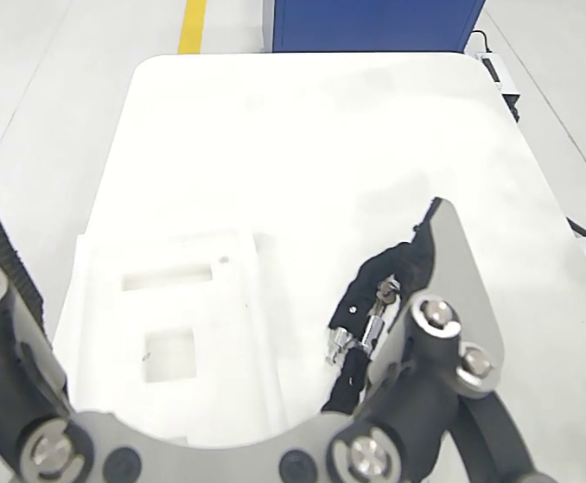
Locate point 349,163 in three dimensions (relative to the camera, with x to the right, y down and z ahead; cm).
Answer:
(7.8, -10.8, 58.8)

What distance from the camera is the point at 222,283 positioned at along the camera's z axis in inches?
17.46

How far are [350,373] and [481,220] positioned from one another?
0.872ft

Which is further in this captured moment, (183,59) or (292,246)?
(183,59)

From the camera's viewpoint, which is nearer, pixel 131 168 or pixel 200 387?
pixel 200 387

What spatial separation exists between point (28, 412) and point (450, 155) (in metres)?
0.621

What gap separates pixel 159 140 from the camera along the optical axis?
23.00 inches

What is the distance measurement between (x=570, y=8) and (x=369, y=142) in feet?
6.782

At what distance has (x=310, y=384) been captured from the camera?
43.1cm

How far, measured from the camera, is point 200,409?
0.381 m

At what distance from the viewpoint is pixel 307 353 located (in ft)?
1.466

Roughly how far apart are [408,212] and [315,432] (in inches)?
20.03

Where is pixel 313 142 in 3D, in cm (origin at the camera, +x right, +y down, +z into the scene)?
(3.0, -14.4, 60.5)

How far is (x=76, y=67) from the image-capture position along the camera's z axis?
154.2 cm

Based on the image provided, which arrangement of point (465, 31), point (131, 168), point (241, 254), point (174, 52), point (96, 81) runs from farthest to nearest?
point (174, 52), point (96, 81), point (465, 31), point (131, 168), point (241, 254)

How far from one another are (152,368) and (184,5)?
1.937 m

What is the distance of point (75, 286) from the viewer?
0.419 m

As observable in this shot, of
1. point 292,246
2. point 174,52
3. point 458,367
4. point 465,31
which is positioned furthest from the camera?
point 174,52

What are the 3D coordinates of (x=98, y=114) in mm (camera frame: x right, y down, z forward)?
(-723, -469, 1411)

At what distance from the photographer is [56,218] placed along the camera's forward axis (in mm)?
1176

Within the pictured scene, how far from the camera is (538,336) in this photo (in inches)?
18.97

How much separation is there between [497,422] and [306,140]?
551mm

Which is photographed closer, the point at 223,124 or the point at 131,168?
the point at 131,168
